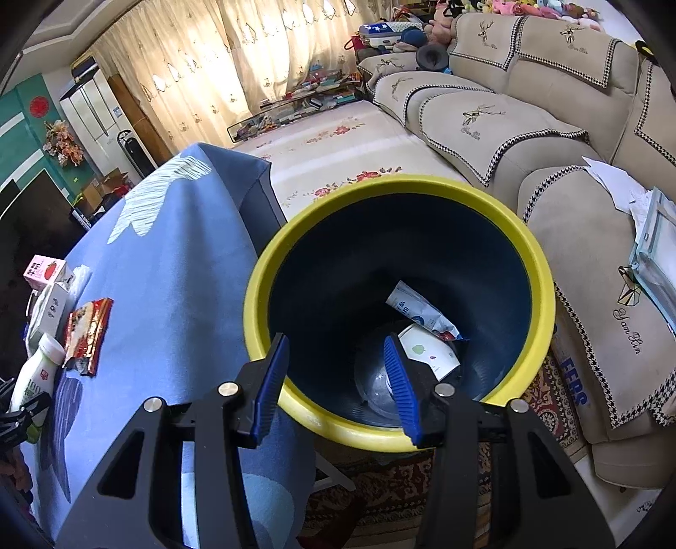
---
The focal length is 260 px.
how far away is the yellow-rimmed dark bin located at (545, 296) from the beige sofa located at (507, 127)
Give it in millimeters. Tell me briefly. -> Roughly 795 mm.
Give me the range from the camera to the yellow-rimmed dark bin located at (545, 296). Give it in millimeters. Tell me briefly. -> Close to 129 mm.
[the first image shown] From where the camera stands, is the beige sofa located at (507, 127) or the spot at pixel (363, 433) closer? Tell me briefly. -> Looks like the spot at pixel (363, 433).
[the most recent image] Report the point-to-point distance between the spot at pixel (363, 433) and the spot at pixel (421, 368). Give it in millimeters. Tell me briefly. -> Somewhere around 60 mm.
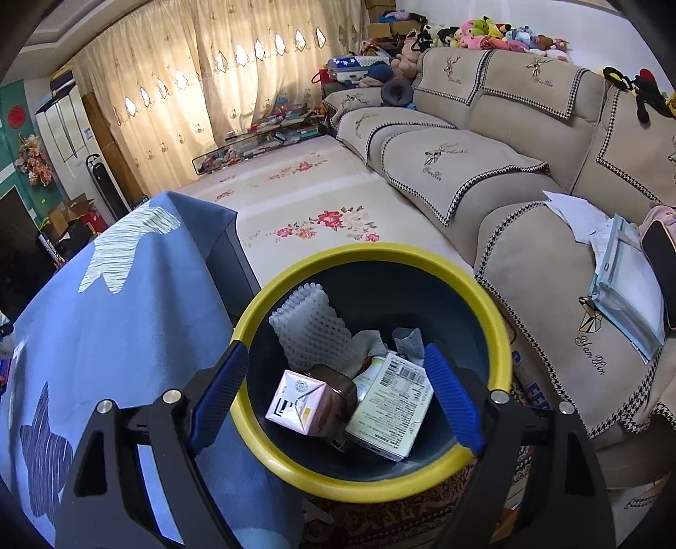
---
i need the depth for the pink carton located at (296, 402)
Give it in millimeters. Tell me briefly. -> That's 191 mm.
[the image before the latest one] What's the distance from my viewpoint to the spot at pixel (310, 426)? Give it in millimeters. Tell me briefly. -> Maybe 129 mm.
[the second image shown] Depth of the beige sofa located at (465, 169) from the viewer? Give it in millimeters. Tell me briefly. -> Maybe 738 mm.
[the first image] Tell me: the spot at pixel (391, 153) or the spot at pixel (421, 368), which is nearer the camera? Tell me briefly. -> That would be the spot at pixel (421, 368).
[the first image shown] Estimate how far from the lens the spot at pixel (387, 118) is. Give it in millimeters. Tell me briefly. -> I'd estimate 1493 mm.
